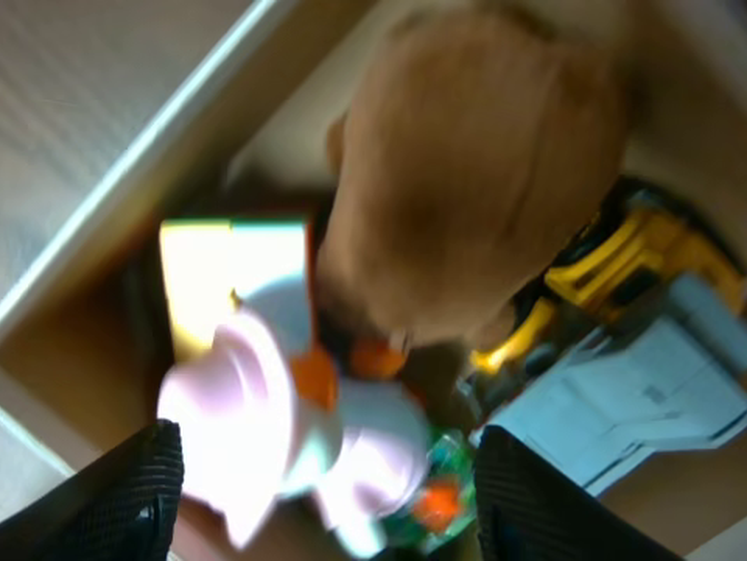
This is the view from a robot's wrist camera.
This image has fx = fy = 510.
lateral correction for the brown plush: Right.
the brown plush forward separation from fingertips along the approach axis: 5.5 cm.
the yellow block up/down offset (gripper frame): Up: 0.7 cm.
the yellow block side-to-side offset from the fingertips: Left: 3.5 cm.
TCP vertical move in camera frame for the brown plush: Up.
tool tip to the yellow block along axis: 8.6 cm.
